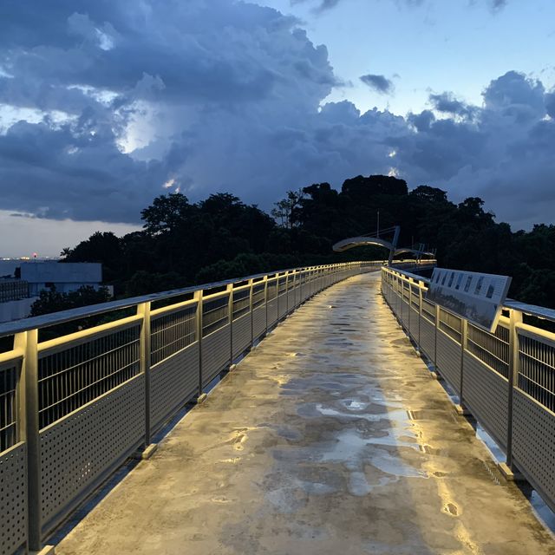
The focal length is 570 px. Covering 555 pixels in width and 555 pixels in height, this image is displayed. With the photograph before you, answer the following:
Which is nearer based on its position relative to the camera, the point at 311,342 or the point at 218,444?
the point at 218,444

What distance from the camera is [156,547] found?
11.0 feet

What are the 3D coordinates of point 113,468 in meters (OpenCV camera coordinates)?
(-1.21, 1.40, 4.19)

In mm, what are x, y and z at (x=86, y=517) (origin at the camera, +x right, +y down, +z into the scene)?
(-1245, 1561, 3717)

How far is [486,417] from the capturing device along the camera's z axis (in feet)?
16.9

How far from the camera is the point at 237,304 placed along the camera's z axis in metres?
9.29

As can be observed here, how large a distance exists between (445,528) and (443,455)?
1.40 meters

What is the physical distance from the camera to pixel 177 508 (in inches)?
152

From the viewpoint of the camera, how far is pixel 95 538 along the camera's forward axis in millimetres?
3438

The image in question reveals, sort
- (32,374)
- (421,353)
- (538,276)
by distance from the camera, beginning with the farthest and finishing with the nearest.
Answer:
(538,276) > (421,353) > (32,374)

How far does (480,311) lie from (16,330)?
3850 mm

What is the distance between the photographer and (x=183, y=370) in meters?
6.08

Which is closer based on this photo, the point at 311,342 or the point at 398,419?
the point at 398,419

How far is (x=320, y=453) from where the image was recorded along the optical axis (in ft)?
16.0

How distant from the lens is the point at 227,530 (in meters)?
3.53

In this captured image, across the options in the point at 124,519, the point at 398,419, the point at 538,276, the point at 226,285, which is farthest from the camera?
the point at 538,276

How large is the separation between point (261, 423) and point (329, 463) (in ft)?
4.32

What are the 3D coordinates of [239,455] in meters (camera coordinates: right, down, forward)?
(-0.32, 1.52, 4.88)

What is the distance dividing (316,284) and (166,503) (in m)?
22.4

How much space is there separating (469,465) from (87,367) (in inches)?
123

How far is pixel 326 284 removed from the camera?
31.7 m

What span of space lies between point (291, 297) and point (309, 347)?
22.4ft
